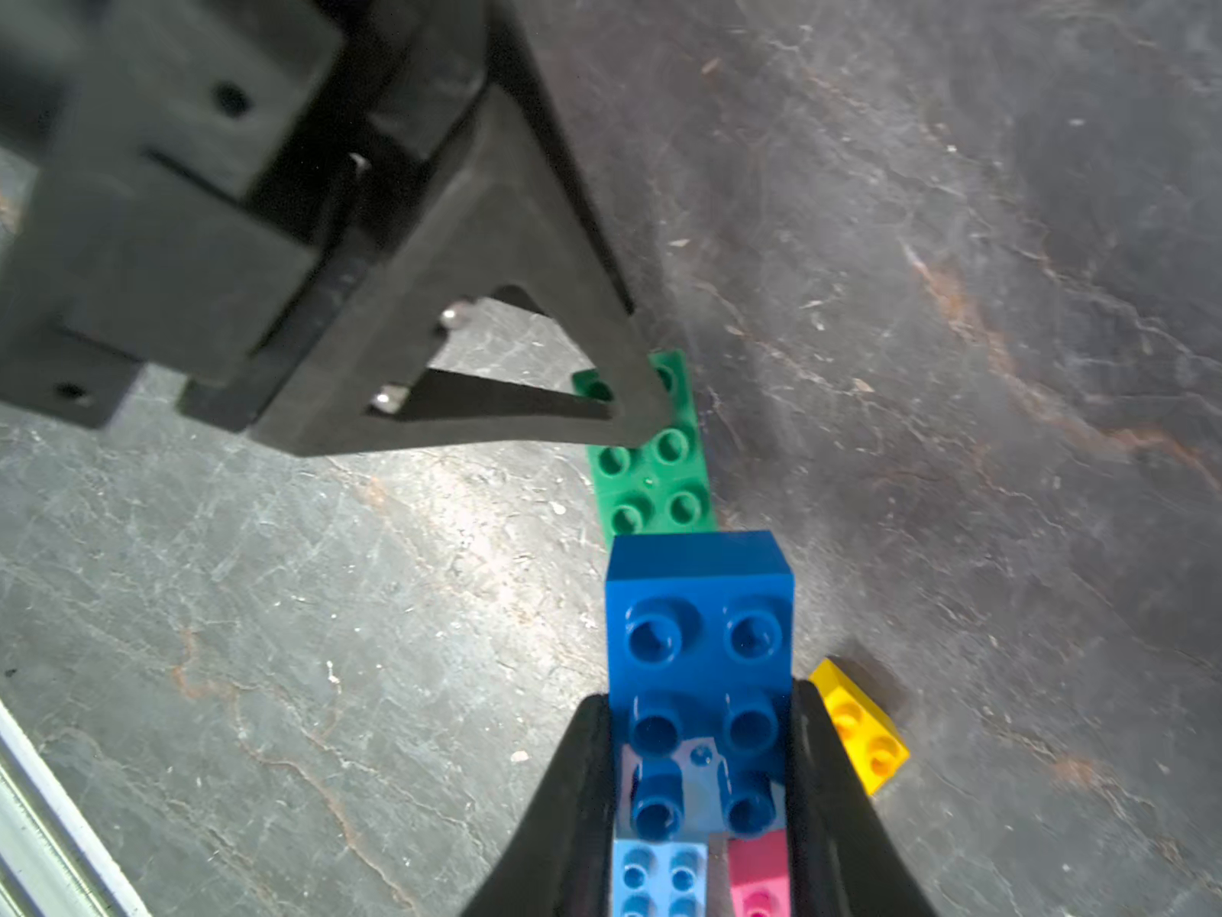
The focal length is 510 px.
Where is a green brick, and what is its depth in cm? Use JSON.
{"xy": [654, 498], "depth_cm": 14.5}
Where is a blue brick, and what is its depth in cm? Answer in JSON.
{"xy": [700, 594], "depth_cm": 8.6}
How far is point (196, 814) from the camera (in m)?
0.197
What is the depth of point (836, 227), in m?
0.172
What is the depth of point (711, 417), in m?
0.179
